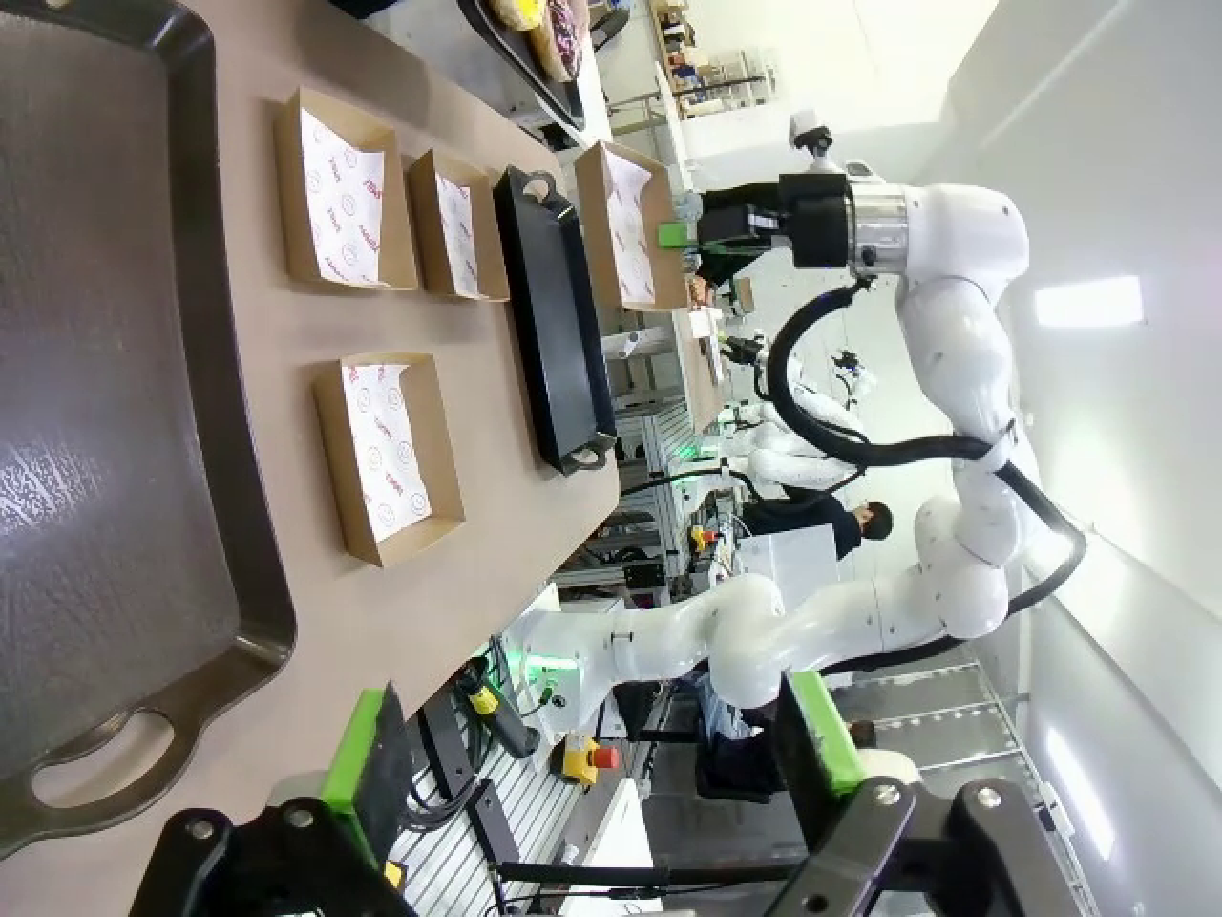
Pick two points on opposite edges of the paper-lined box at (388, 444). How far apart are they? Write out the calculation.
Physical span ≈ 15.5 cm
Opposite edges: (370, 354), (410, 554)
Span in pixels = √((410 - 370)² + (554 - 354)²) = 204 px
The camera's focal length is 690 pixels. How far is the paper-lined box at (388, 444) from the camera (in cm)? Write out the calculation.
Distance = focal length × physical span / span in pixels = 690 × 15.5 / 204 = 52.4 cm
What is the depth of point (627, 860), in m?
1.186
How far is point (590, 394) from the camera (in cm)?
103.1
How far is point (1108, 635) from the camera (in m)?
2.607
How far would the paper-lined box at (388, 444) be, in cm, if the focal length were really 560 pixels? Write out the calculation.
Distance = focal length × physical span / span in pixels = 560 × 15.5 / 204 = 42.5 cm
